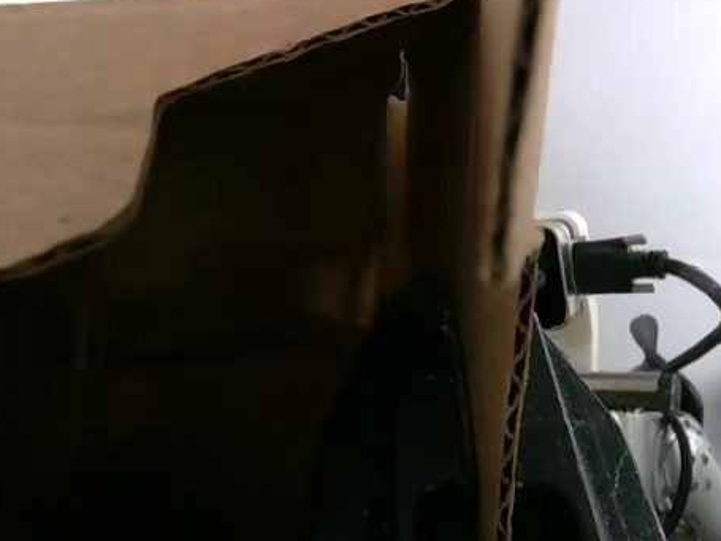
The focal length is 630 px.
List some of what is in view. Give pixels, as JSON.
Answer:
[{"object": "cardboard wall", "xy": [498, 337]}]

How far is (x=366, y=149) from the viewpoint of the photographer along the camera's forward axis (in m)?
0.12

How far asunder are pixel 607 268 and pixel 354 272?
124 millimetres

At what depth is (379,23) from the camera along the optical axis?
6.0 centimetres

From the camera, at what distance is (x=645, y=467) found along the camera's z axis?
0.926 feet

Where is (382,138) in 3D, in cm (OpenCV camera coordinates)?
(0.4, -2.6, 12.1)

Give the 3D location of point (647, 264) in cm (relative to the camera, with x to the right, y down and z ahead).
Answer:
(10.8, -0.2, 23.0)

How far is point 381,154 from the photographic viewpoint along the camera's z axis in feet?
0.40

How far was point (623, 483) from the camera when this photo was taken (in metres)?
0.06

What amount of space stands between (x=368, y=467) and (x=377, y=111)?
0.07 metres

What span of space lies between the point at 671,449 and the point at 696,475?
0.02 m

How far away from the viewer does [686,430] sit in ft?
0.94

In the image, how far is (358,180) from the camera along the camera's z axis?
12.7cm

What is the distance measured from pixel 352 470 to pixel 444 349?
17 mm

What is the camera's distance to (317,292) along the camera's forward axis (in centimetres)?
14.1
